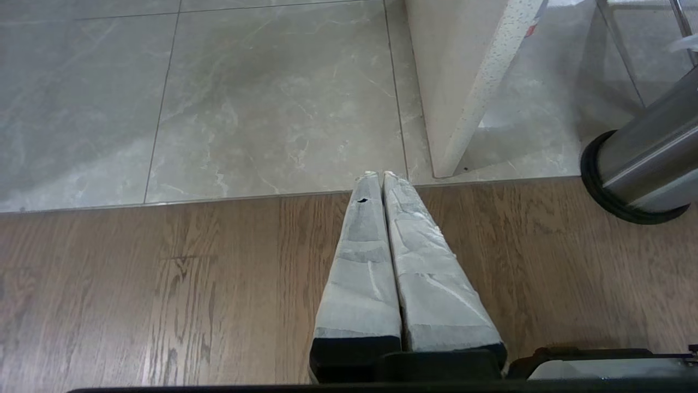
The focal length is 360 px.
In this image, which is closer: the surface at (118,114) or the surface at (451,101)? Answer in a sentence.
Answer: Of the surface at (118,114) and the surface at (451,101), nearest the camera position is the surface at (451,101).
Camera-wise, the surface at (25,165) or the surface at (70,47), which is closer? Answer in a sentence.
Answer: Of the surface at (25,165) and the surface at (70,47), the shallower in depth is the surface at (25,165).
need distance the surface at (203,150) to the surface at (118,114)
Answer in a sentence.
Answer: The 3D distance between the surface at (203,150) and the surface at (118,114) comes to 25.9 centimeters.
